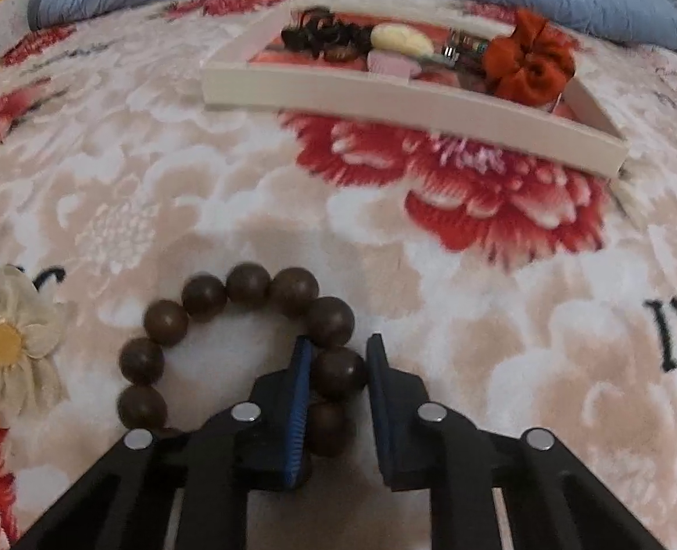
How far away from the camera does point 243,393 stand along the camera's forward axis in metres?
0.13

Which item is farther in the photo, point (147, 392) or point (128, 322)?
point (128, 322)

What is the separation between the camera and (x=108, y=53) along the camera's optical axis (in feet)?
1.15

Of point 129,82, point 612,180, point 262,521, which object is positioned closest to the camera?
point 262,521

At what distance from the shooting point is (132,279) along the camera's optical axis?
152 millimetres

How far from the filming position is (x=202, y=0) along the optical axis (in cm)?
50.7

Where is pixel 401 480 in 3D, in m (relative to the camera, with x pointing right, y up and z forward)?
(0.013, -0.044, 0.067)

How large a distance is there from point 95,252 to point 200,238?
63 millimetres

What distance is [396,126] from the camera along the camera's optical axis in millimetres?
228

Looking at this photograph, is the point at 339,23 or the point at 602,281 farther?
the point at 339,23

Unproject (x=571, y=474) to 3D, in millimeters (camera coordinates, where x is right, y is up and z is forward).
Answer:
(48, -42, 54)

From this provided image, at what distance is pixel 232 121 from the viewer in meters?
0.23

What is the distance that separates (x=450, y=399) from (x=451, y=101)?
0.584 ft

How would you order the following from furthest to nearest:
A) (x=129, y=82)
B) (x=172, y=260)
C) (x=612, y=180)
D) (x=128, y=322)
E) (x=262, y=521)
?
1. (x=129, y=82)
2. (x=612, y=180)
3. (x=172, y=260)
4. (x=128, y=322)
5. (x=262, y=521)

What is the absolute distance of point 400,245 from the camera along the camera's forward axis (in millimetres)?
169

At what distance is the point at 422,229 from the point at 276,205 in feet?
0.25

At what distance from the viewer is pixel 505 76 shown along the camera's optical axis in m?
0.23

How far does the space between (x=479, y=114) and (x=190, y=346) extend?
215 mm

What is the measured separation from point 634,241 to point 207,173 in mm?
281

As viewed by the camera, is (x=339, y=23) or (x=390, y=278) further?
(x=339, y=23)

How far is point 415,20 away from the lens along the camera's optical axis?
341mm

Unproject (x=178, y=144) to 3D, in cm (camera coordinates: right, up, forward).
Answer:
(-10.7, 8.5, 21.1)

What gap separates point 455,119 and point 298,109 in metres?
0.11
